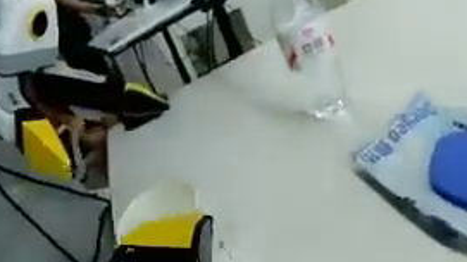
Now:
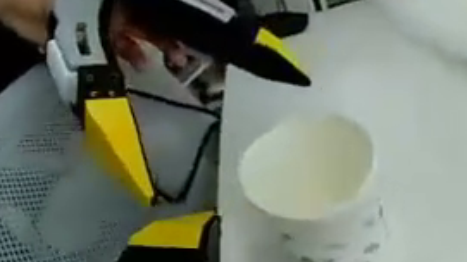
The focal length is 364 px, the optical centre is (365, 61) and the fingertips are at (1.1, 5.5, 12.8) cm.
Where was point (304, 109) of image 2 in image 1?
[166, 179]
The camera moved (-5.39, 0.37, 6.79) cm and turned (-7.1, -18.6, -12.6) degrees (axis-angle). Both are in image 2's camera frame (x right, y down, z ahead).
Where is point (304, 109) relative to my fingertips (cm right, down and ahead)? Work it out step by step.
In image 1: (166, 179)
Lens distortion: too large to triangulate
Depth ≈ 35.8 cm
Right of the camera = (x - centre x) × depth / focal length = (304 - 365) × 35.8 / 364 = -6.0 cm
Down from the camera = (y - centre y) × depth / focal length = (109 - 61) × 35.8 / 364 = 4.7 cm
Offset = (right, down, depth) - fingertips = (-6.0, 4.7, 35.8) - (1.1, 5.5, 12.8) = (-7.1, -0.8, 23.0) cm
Would closing now pinch that exact spot? no
